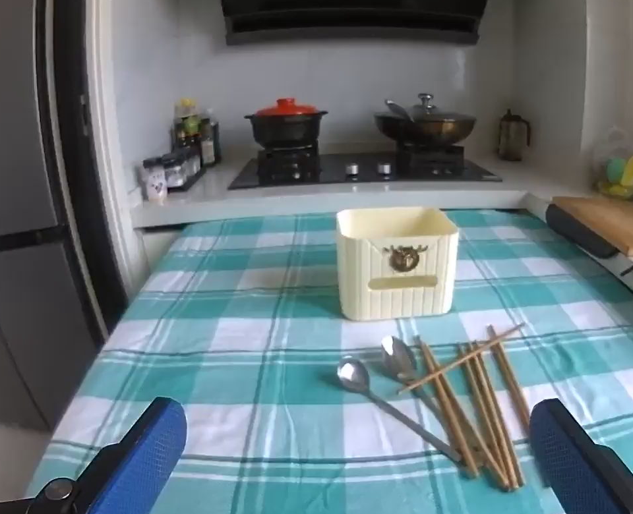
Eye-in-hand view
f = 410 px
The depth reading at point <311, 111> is four feet.
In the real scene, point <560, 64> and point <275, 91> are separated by three feet, point to point.
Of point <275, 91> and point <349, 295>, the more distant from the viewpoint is point <275, 91>.
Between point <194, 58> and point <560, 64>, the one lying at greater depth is point <194, 58>.
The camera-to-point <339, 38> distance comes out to four feet.
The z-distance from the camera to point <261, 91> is five feet.
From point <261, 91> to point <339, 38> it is one foot.
